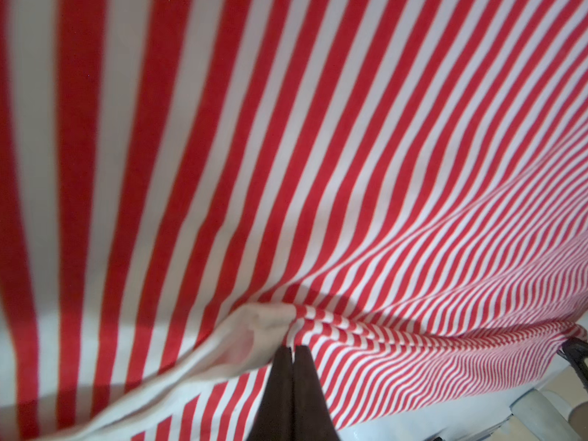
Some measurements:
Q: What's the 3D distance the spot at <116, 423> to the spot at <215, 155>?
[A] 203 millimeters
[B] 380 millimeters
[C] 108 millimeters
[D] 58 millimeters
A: C
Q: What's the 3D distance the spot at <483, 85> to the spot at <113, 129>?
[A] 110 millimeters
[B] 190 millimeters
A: A
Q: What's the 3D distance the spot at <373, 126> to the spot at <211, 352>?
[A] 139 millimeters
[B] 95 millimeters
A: B
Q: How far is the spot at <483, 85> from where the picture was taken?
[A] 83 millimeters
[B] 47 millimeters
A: A
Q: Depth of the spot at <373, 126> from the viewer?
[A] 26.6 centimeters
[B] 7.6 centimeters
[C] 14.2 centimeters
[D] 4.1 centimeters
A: B
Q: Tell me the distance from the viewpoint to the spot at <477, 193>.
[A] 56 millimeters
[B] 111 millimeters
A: B
